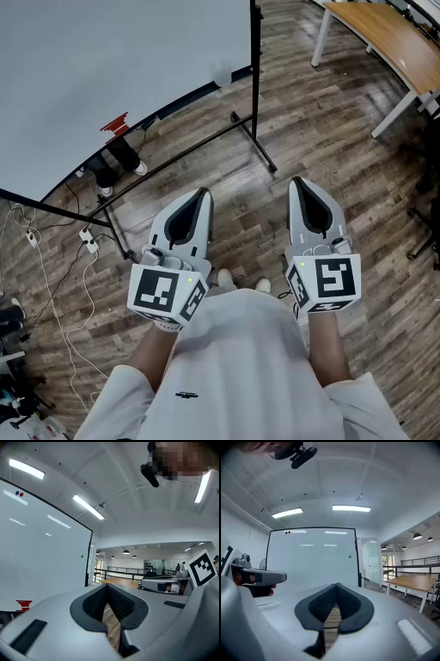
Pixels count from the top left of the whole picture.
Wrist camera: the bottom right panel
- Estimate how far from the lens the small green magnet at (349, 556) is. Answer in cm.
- It's roughly 71.0 cm from the lens.
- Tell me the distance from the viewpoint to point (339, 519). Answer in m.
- Close to 2.848 m.
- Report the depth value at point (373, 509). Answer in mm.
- Around 2128 mm.
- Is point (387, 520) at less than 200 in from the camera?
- yes
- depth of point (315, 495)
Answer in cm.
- It's 187.1 cm away.
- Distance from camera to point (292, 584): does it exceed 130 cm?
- no
